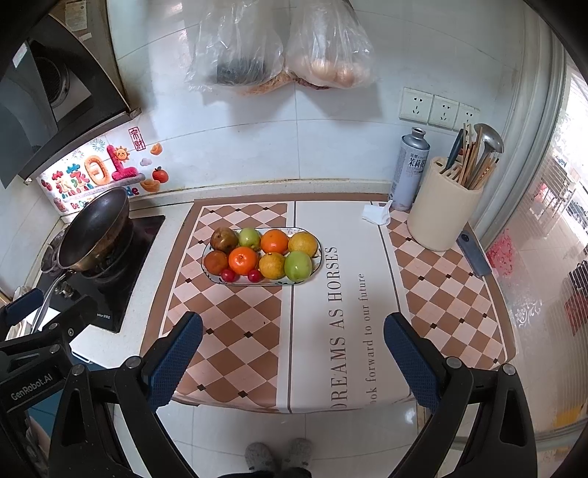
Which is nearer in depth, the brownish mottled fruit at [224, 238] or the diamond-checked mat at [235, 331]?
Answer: diamond-checked mat
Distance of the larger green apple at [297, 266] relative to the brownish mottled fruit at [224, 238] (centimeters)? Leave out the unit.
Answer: 18.3
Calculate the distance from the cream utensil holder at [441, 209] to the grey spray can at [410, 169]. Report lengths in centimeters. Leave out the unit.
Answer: 14.1
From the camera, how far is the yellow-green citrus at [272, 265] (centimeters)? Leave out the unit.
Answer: 45.1
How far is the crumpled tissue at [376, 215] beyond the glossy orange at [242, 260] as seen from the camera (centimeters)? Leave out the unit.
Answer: 12.3
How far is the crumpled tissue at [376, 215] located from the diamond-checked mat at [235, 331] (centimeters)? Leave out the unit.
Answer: 46.0
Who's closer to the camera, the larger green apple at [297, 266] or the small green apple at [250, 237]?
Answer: larger green apple
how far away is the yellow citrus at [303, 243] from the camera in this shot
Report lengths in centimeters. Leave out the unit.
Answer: 47.2
